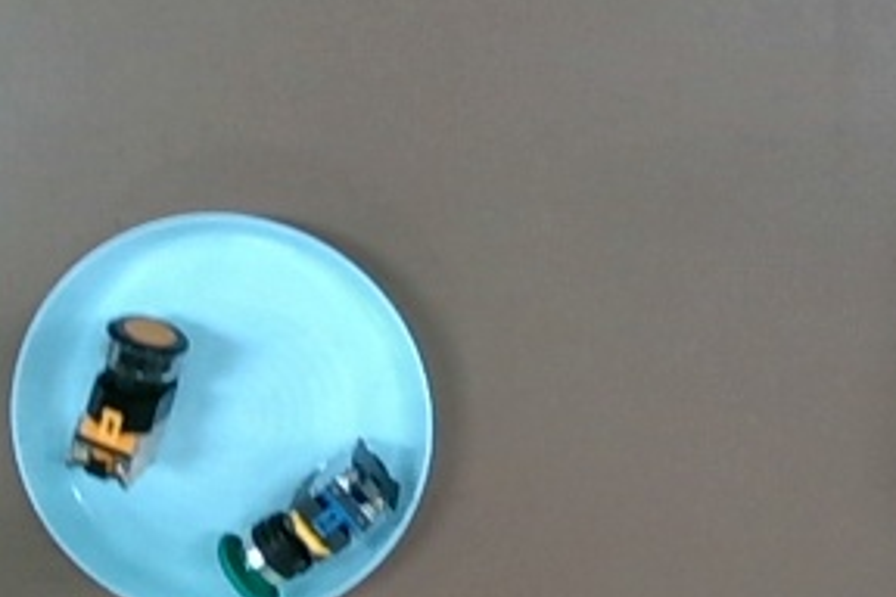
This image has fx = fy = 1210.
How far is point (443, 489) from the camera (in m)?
0.55
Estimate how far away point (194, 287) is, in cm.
53.5
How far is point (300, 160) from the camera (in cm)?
52.9
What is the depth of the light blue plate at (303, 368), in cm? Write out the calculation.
Real size ≈ 18.5 cm
Opposite edges: (72, 269), (371, 568)
Size in the image = √((371 − 72)² + (568 − 269)²) = 423 px
Depth = focal length × real size ÷ size in the image = 1210 × 18.5 ÷ 423 = 52.9 cm
